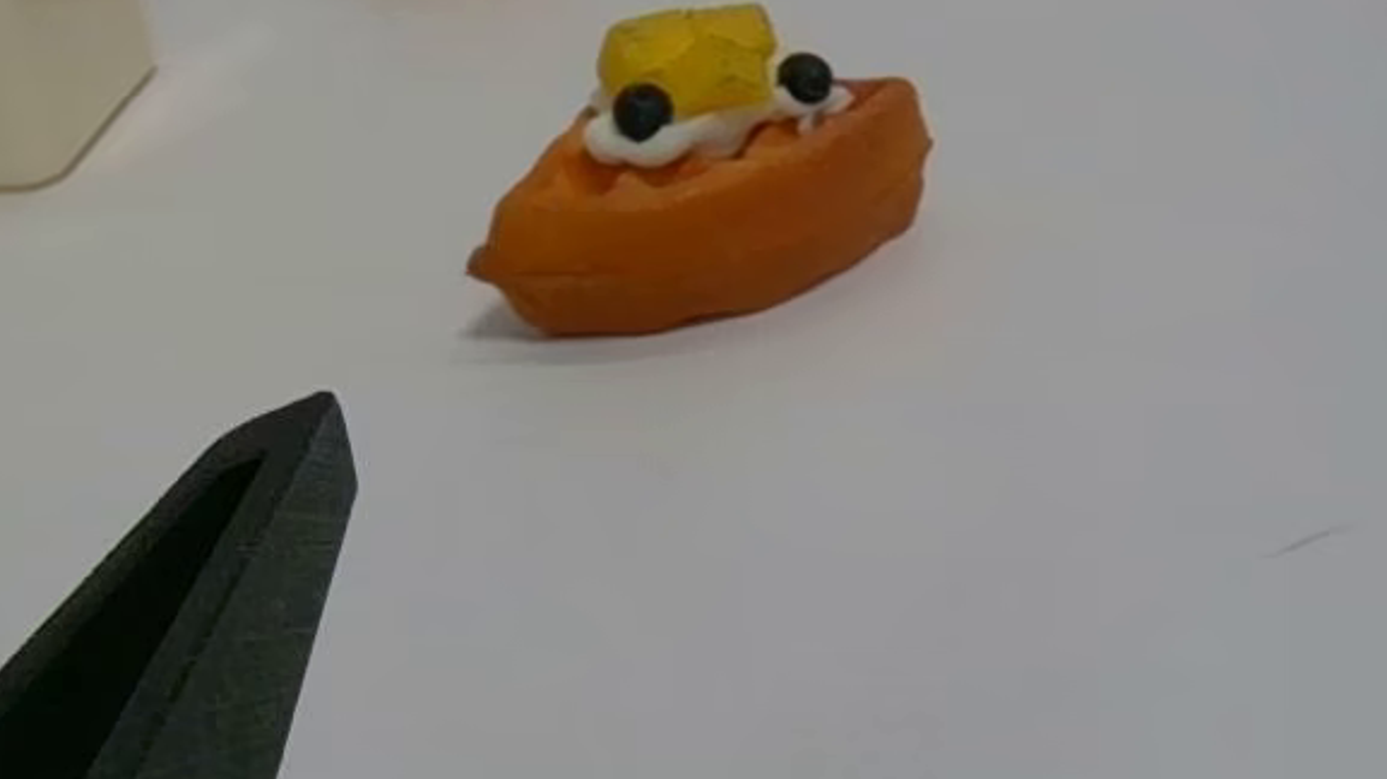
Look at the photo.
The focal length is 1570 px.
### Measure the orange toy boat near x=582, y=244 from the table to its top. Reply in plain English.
Its top is 3.9 cm up.

